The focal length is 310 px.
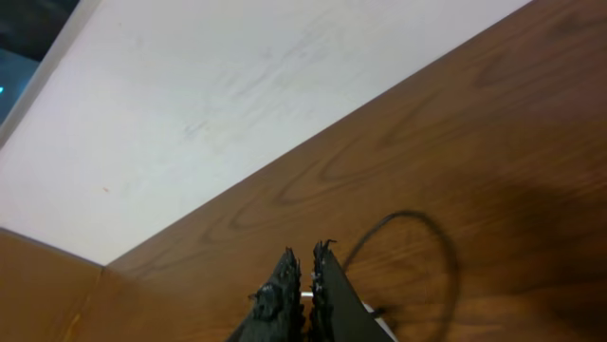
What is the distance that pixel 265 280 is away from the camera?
0.422 meters

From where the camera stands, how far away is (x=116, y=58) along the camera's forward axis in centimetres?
44.9

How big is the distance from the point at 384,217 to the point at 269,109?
0.266m

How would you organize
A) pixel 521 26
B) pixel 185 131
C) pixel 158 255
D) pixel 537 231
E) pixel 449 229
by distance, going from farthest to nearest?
pixel 158 255 → pixel 185 131 → pixel 521 26 → pixel 449 229 → pixel 537 231

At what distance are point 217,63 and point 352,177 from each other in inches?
10.13

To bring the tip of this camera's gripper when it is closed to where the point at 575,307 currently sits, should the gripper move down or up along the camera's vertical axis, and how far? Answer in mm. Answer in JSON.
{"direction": "down", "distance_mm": 57}

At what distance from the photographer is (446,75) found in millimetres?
405

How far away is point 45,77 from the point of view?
1.572 feet

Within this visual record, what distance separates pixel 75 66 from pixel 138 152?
17.3 centimetres

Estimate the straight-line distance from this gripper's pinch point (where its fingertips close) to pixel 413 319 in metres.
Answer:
0.221

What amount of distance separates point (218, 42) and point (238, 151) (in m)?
0.204

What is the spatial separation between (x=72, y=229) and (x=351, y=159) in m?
0.734

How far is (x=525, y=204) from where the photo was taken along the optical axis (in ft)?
0.845

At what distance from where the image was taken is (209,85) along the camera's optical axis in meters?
0.480

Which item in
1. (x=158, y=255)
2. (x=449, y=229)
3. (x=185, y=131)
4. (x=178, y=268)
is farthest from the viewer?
(x=158, y=255)

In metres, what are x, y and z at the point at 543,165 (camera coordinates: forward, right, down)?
(0.265, 0.212, -0.003)

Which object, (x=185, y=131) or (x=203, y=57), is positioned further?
(x=185, y=131)

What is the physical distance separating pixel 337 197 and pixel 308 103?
6.73 inches

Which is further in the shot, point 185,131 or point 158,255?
point 158,255

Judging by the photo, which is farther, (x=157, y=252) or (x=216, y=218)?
(x=157, y=252)

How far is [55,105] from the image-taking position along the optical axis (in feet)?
1.666

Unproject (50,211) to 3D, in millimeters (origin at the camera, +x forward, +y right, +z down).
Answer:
(708, -581, 98)

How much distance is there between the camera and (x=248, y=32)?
1.383 feet

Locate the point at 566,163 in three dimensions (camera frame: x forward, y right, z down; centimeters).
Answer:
(25.4, 22.2, -0.4)

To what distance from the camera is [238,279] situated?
1.518ft

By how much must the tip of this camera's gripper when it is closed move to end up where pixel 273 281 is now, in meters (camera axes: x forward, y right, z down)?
(-0.019, -0.006, -0.007)

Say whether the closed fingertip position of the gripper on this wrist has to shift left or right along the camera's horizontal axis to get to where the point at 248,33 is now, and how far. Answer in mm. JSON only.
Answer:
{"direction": "left", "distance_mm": 72}
